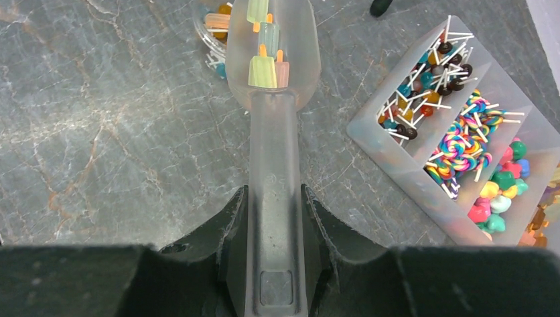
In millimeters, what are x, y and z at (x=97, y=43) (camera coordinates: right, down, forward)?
(-168, -105, 264)

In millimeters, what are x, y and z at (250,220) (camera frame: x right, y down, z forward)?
(-13, 28, 129)

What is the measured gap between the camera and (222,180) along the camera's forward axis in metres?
0.28

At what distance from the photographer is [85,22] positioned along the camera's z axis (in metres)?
0.26

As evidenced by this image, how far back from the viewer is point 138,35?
10.82 inches

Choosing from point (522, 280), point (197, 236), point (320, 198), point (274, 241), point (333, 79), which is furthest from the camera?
point (333, 79)

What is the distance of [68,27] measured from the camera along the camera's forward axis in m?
0.26

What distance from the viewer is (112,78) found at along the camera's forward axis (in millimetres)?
264

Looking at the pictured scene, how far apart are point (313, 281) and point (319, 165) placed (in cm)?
23.5

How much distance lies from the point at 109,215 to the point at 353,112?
267 mm

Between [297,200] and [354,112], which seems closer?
[297,200]

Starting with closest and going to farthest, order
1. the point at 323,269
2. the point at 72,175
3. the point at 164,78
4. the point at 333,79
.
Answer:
the point at 323,269
the point at 72,175
the point at 164,78
the point at 333,79

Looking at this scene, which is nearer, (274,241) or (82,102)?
(274,241)

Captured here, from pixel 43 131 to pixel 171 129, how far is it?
0.10m

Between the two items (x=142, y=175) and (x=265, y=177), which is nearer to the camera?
(x=265, y=177)

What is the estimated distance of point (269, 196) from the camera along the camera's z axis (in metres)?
0.13

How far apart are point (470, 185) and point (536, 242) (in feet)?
0.47

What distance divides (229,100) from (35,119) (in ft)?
0.55

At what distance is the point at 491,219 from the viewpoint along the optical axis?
33.0 cm

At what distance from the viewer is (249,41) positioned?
0.507 feet

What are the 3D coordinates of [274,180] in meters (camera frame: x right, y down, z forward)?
(-0.002, 0.010, 0.132)

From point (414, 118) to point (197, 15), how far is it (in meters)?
0.27

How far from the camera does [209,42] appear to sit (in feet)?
0.89
